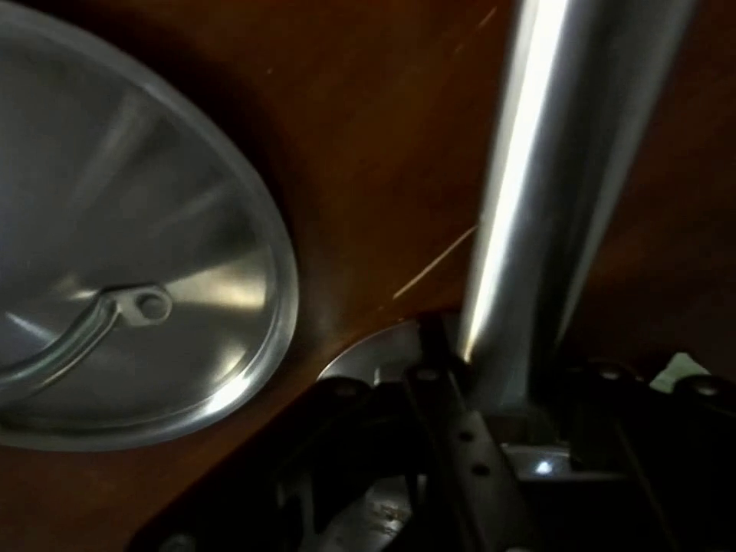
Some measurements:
**Question:** Tell me: the spot at pixel [732, 126] or the spot at pixel [510, 332], which is nearer the camera? Reply in plain English.
**Answer:** The spot at pixel [510, 332] is closest.

**Question:** Which one is deeper in the image, the spot at pixel [130, 310] or the spot at pixel [438, 89]? Reply in plain English.
**Answer:** The more distant is the spot at pixel [130, 310].

**Question:** I want to know how far the spot at pixel [411, 228] is from the camera. I need it in inches. A rough figure will do. Reply in plain English.
**Answer:** 8 in from the camera.

**Question:** distance camera the spot at pixel [159, 113]
I need it in inches. A rough figure will do. Reply in plain English.
**Answer:** Roughly 7 in.

**Question:** Looking at this photo, what's the depth of the spot at pixel [189, 347], in inches? A rough figure will do. Reply in plain English.
**Answer:** Around 9 in.

**Question:** Give me the direct distance from the spot at pixel [159, 113] to the spot at pixel [438, 89]. I need it in inches. A rough figure will do. Reply in plain English.
**Answer:** Approximately 3 in.

